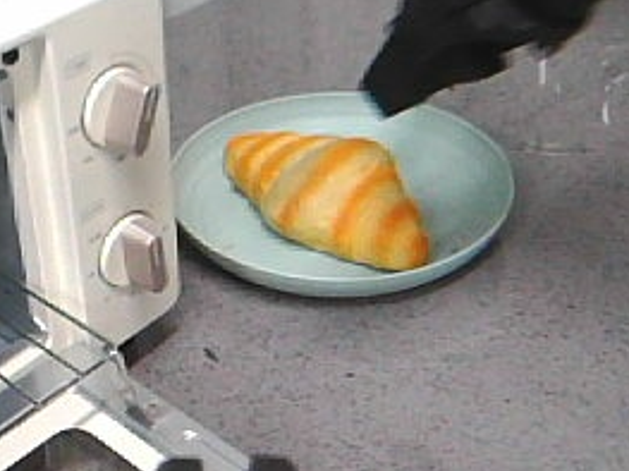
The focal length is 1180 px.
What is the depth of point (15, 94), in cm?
45.8
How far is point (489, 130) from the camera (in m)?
0.752
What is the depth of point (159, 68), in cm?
49.4
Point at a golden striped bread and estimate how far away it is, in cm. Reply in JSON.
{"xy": [331, 194], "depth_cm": 63.5}
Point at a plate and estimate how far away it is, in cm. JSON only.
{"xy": [457, 178], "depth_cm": 70.2}
